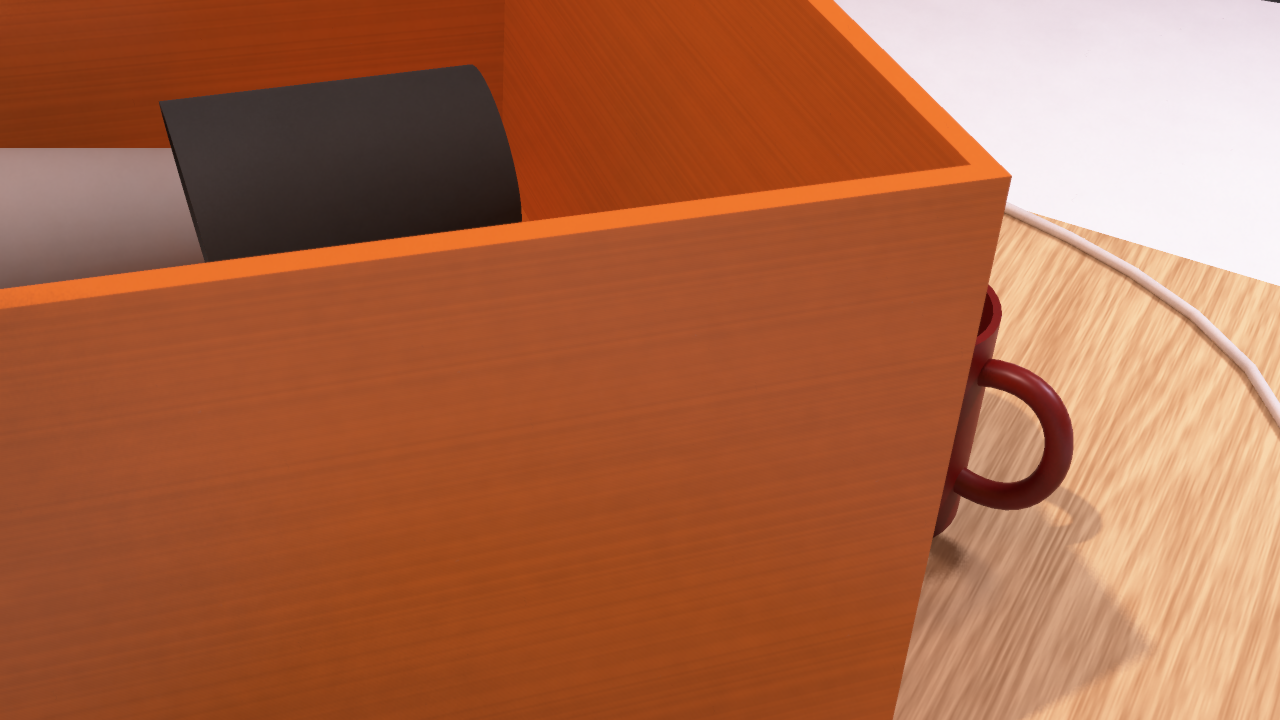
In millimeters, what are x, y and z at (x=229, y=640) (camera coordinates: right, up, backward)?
(-96, -65, -403)

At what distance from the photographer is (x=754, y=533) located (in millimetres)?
443

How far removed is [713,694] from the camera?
47.5cm

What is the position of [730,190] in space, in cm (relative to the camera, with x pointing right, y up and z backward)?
(2.9, 5.4, -55.0)

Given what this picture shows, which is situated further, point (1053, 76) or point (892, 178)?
point (1053, 76)

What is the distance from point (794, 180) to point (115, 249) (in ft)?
0.943

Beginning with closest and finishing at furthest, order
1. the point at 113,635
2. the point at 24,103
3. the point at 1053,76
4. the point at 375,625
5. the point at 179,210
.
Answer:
the point at 113,635 → the point at 375,625 → the point at 179,210 → the point at 24,103 → the point at 1053,76

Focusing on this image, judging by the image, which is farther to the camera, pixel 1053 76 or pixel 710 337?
pixel 1053 76

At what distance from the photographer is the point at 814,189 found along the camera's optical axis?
1.283 feet

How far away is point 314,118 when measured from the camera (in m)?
0.548

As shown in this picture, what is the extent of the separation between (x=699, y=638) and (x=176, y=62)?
40.2 cm

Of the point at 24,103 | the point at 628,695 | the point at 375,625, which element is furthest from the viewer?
the point at 24,103

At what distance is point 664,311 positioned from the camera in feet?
1.279

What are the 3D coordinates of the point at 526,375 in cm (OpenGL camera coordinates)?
(-2.5, -0.3, -38.7)

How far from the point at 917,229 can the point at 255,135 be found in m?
0.235

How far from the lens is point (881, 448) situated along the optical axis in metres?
0.441

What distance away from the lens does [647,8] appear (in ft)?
1.961

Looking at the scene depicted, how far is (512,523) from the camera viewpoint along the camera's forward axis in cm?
41.2

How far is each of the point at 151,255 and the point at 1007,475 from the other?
0.339m

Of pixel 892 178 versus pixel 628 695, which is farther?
pixel 628 695

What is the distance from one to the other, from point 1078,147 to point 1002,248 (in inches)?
4.72

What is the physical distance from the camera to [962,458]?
2.024 feet

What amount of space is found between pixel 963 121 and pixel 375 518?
22.79 inches
